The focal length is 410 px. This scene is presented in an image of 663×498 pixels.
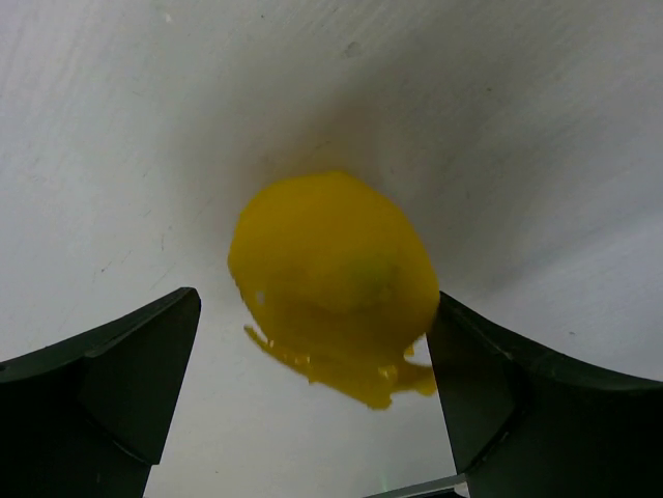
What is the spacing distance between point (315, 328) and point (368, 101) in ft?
0.234

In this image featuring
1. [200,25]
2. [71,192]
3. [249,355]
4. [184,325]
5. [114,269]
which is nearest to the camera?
[200,25]

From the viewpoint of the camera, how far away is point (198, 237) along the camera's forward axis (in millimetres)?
172

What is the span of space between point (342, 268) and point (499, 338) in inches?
1.65

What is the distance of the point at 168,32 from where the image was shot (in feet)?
0.381

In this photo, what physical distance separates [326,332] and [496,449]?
50 millimetres

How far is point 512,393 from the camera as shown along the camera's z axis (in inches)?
3.07

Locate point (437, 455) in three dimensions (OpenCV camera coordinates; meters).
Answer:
(0.090, 0.161, 0.320)

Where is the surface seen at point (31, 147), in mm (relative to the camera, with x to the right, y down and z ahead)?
(-107, -38, 147)

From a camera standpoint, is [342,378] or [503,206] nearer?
[342,378]

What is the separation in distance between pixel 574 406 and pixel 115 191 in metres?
0.161

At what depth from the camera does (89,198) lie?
16.2 centimetres

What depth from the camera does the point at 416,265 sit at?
4.67 inches

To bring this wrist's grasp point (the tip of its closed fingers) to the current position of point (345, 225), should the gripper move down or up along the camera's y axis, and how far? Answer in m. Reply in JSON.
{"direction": "up", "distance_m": 0.024}

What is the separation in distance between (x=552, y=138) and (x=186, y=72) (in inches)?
4.63

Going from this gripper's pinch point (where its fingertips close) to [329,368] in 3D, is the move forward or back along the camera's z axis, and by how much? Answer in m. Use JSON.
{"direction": "back", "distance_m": 0.024}

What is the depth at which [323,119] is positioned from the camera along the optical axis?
13.2 centimetres

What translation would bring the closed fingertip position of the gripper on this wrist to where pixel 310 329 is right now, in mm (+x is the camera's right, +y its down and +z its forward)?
(2, 5, -34)

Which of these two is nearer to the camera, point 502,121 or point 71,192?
point 502,121

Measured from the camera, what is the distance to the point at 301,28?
4.46 inches

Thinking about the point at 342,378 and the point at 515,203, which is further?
the point at 515,203

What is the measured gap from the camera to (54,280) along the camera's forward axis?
19.9 centimetres

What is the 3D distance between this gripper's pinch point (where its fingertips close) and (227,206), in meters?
0.048

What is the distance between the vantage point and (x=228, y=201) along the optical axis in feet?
0.517

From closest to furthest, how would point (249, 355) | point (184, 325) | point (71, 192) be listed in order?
point (184, 325) < point (71, 192) < point (249, 355)

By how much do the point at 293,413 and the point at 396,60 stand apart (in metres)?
0.241

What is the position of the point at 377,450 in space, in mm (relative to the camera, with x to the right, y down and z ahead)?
(43, 157, 321)
